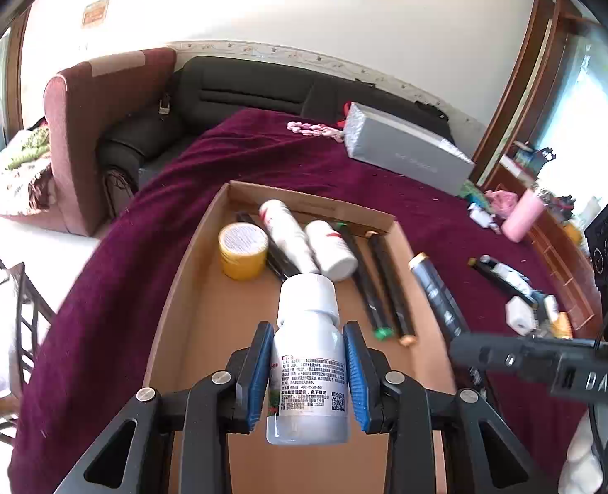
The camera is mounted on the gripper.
In this image, the spot at (365, 83) is behind the spot at (108, 256) by roughly 113 cm.
In this image, the spot at (226, 116) is behind the spot at (358, 267) by roughly 95 cm.
The estimated depth of the spot at (280, 407) from the camera is 8 cm.
Seen from the camera, of the spot at (366, 196) and the spot at (305, 270) the further one is the spot at (366, 196).
The spot at (280, 407) and the spot at (365, 83) are 167 cm apart.
